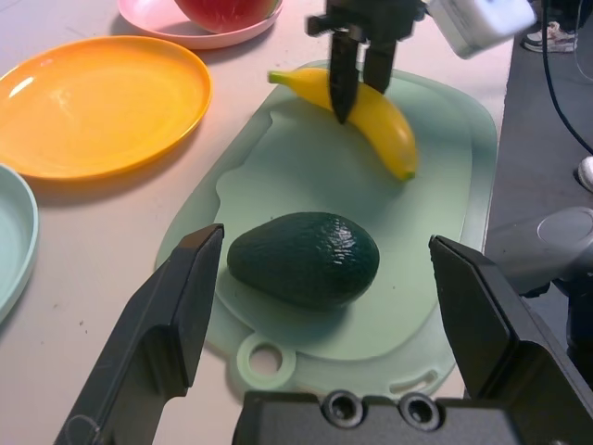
Compared with the avocado, the watermelon sits to the left in the photo.
Taking the pink plate at pixel [159, 19] as reference, the avocado appears on the right side in the photo.
Along the image's vertical axis, the watermelon is displaced from the avocado in this direction: up.
